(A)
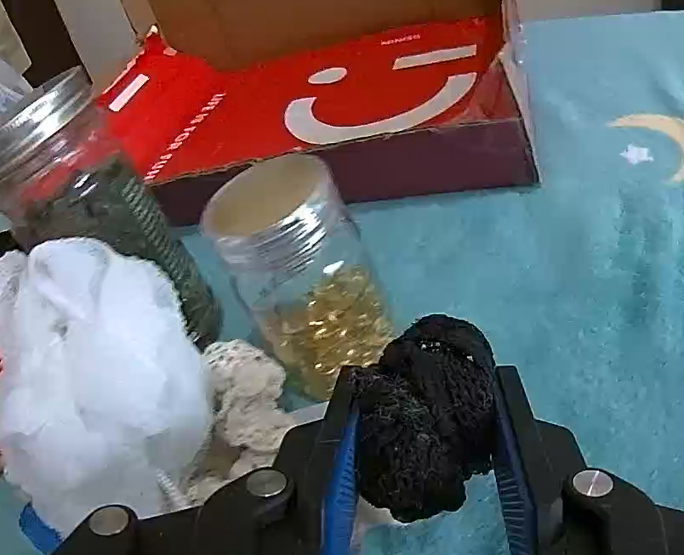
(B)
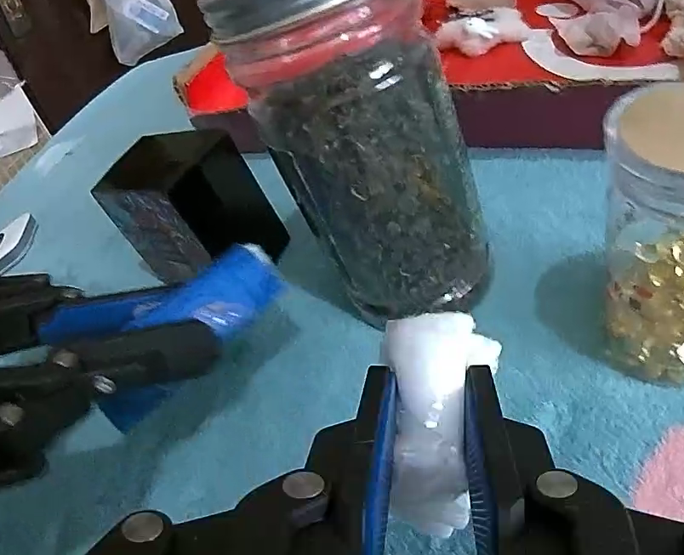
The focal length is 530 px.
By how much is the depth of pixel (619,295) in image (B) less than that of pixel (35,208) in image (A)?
37 millimeters.
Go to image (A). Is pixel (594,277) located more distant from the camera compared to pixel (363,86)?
No.
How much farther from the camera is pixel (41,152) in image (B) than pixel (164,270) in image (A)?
391 millimeters.
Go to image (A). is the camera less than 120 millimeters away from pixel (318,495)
Yes.
